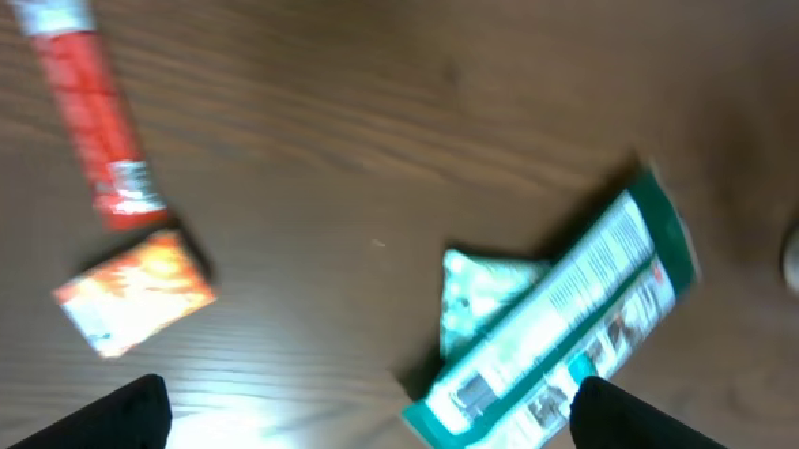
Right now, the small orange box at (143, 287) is 9 in from the gripper tips.
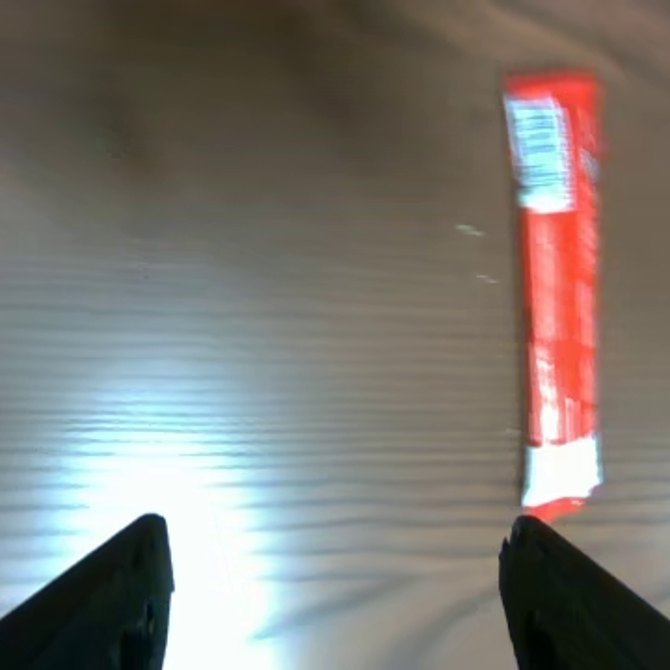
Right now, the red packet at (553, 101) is 6 in from the gripper tips.
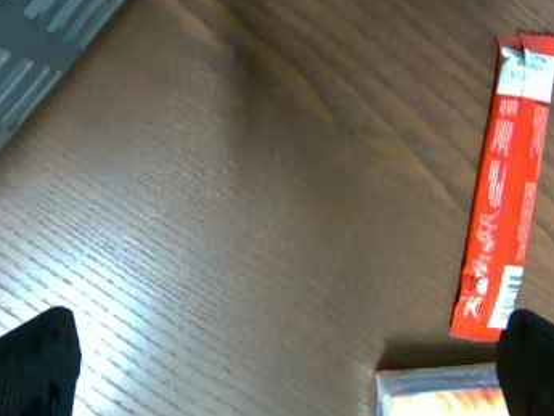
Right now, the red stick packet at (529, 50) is 9 in from the gripper tips.
